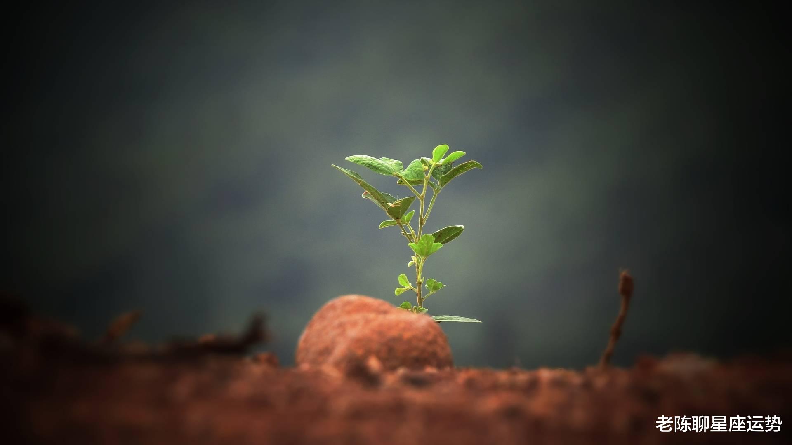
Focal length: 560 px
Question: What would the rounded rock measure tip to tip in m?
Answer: 0.067 m

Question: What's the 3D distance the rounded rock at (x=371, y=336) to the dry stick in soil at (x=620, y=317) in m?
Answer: 0.112 m

